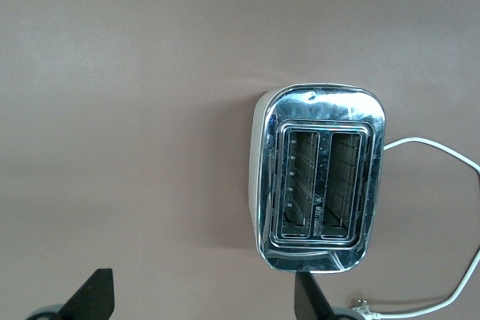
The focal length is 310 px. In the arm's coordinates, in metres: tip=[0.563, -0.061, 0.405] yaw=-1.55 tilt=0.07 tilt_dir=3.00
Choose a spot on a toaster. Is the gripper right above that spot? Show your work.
Toaster: at (318, 175)
Going straight down, the gripper lands at: (221, 157)
Gap right in the picture: about 0.125 m
Gap up in the picture: about 0.003 m
Picture right, in the arm's axes = (cos(yaw), sin(yaw)) = (cos(-1.55), sin(-1.55)) = (0.021, -1.000)
Picture up, in the arm's axes = (-sin(yaw), cos(yaw)) = (1.000, 0.021)
Move = gap right * picture right + gap up * picture up = 0.125 * (0.021, -1.000) + 0.003 * (1.000, 0.021) = (0.006, -0.125) m
Goal = tip + move = (0.563, -0.061) + (0.006, -0.125) = (0.569, -0.186) m
Distance to move = sqrt(0.006^2 + (-0.125)^2) = 0.125 m
Lined up (within 0.02 m)? 0.125 >= 0.02, so no
